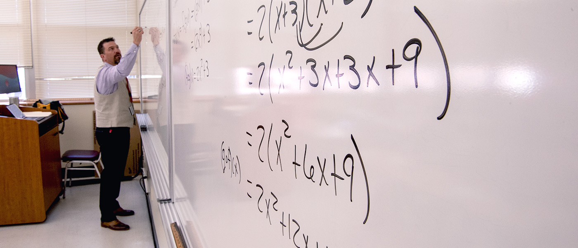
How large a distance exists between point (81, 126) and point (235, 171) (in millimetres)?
3999

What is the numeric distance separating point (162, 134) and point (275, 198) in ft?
4.79

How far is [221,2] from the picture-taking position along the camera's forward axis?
0.66 meters

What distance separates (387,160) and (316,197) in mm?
120

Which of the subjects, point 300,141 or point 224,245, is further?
point 224,245

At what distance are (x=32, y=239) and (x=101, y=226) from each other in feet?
1.46

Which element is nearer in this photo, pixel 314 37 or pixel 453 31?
pixel 453 31

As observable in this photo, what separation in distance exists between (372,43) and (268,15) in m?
0.23

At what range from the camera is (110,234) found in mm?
2750

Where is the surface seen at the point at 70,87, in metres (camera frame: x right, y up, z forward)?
(-2.49, 0.42, 4.19)

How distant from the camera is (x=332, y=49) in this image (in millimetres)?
320

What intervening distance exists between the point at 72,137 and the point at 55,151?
2.63 feet

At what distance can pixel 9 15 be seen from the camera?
12.7 feet

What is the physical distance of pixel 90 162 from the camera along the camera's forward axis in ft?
12.6

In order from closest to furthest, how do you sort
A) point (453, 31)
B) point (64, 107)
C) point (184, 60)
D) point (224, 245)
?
point (453, 31)
point (224, 245)
point (184, 60)
point (64, 107)

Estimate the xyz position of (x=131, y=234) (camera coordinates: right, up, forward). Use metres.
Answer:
(-1.18, -0.83, 2.76)

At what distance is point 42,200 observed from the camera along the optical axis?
2879mm

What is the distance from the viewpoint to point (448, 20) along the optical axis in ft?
0.68

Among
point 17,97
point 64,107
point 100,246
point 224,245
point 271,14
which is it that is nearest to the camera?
point 271,14

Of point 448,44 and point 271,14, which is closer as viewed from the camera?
point 448,44

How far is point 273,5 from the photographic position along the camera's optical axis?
444mm

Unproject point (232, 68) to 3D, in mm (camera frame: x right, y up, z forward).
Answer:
(-96, 93, 620)

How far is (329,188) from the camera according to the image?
0.33 metres
